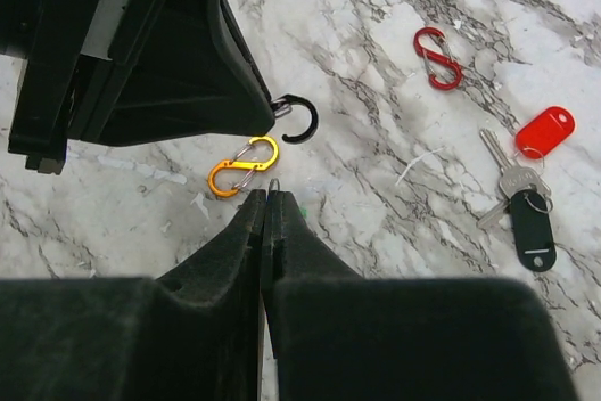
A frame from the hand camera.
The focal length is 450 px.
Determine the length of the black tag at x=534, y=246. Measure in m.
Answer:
0.048 m.
